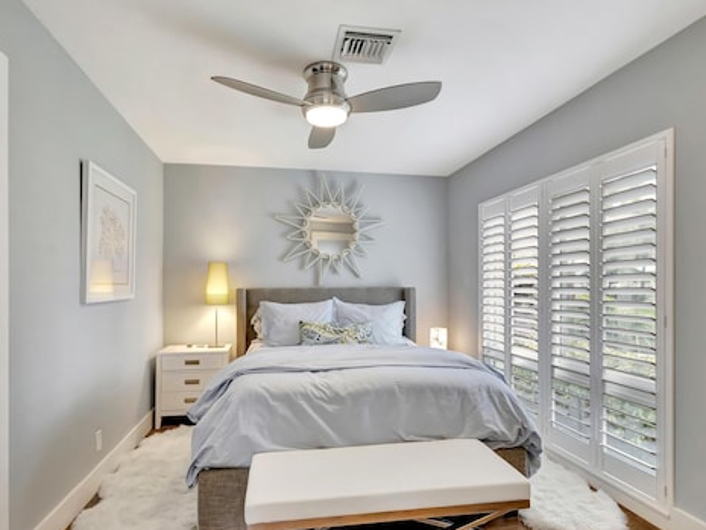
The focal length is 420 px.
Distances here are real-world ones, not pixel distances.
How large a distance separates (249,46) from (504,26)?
4.16 ft

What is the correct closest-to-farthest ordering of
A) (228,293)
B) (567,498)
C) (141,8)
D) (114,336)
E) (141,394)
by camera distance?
1. (141,8)
2. (567,498)
3. (114,336)
4. (141,394)
5. (228,293)

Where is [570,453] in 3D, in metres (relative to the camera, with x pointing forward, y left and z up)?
(2.77, -1.45, -1.27)

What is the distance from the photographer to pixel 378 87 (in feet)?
8.73

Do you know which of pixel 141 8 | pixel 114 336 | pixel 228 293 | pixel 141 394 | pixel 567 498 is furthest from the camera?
pixel 228 293

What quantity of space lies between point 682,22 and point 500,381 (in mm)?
1957

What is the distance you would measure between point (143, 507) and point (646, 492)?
2728mm

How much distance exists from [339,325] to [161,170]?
2.33 m

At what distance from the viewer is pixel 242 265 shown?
433cm

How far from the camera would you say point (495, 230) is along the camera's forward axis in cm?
380

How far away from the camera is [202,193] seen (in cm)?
428

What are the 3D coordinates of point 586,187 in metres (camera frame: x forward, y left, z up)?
(2.69, -1.46, 0.48)

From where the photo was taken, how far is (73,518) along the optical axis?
214 cm

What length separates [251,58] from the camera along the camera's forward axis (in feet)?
7.66

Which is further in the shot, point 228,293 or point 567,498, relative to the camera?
point 228,293

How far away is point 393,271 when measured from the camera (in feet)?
15.3

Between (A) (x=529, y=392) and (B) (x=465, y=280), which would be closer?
(A) (x=529, y=392)

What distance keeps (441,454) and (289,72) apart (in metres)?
2.20

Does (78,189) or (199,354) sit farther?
(199,354)

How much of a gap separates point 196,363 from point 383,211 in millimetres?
2476

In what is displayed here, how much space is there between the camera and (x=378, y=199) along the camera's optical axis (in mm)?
4664

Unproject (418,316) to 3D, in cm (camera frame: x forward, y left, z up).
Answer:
(472, -73, -59)

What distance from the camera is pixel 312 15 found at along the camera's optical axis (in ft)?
6.55
